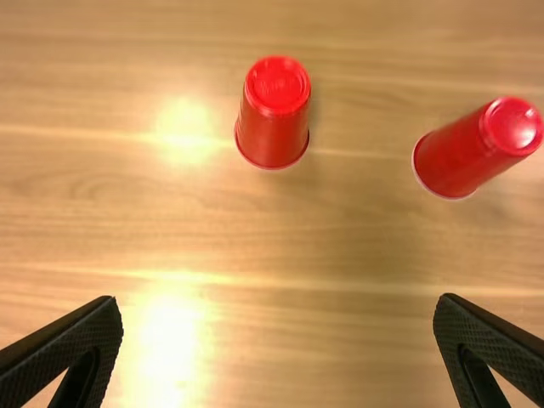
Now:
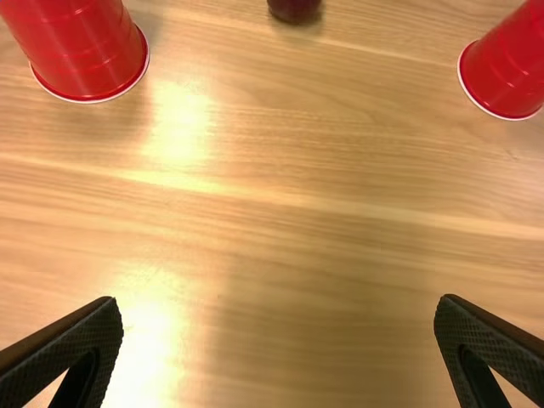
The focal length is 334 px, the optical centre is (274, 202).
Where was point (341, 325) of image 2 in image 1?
[325, 372]
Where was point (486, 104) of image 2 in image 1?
[434, 189]
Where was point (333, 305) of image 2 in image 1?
[319, 359]
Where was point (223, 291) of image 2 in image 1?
[243, 356]
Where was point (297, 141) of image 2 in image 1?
[288, 238]
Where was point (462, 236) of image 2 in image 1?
[414, 299]
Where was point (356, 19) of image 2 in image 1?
[330, 126]
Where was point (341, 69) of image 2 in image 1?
[319, 173]
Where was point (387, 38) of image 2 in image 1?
[354, 140]
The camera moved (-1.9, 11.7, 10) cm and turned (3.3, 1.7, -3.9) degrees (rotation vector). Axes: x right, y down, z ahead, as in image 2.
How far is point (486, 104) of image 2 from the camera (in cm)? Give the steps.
Match in image 1: (434, 189)
Lens distortion: small
Corrected for the turn = (434, 189) rotated by (-3.3, -1.7, 3.9) degrees = (422, 219)
Parallax in y = 219 − 104 = 115 px
Pixels from centre = 219 − 202 = 17 px
Depth = (focal length × move down − pixels from centre × move ahead) / parallax = (334 × 11.7 − 17 × 10) / 115 = (3907.8 − 170) / 115 = 3737.8 / 115 = 32.5 cm
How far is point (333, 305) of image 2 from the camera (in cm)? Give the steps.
Match in image 1: (319, 359)
Lens distortion: small
Corrected for the turn = (319, 359) rotated by (-3.3, -1.7, 3.9) degrees = (298, 385)
Parallax in y = 385 − 305 = 80 px
Pixels from centre = 385 − 202 = 183 px
Depth = (focal length × move down − pixels from centre × move ahead) / parallax = (334 × 11.7 − 183 × 10) / 80 = (3907.8 − 1830) / 80 = 2077.8 / 80 = 26.0 cm
